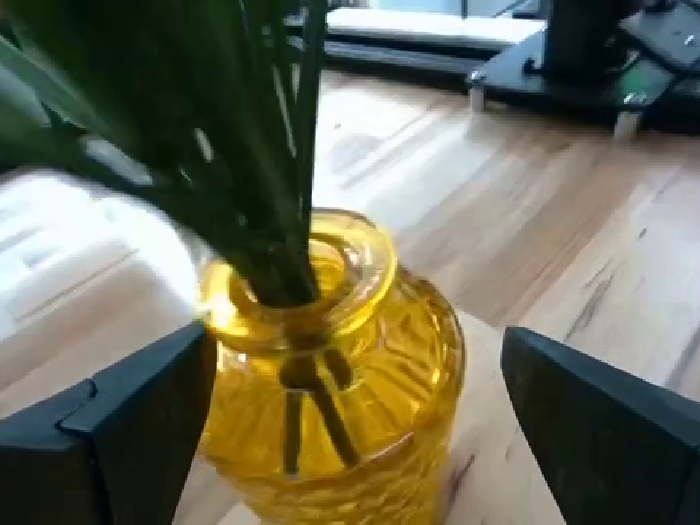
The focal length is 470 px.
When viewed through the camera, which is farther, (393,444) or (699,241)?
(699,241)

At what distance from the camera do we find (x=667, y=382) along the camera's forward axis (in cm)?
17.9

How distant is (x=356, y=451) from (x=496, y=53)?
1.353ft

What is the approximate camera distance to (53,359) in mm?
228

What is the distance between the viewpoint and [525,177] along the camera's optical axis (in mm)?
293

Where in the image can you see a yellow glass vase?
(336, 379)

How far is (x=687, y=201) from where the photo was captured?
0.255 m

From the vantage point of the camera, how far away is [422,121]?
0.370 m

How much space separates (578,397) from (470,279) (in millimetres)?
152

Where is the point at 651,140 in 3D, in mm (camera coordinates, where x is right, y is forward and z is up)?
(188, 304, 76)

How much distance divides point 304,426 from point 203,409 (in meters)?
0.022

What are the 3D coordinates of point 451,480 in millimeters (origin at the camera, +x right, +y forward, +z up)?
(34, 161, -74)

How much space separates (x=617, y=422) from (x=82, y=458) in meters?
0.077

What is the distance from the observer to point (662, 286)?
0.703 feet

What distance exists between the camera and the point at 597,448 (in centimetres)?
7.9

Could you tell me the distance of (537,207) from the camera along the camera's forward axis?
26.9 cm

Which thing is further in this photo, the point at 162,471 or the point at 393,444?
the point at 393,444

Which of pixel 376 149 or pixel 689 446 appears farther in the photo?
pixel 376 149
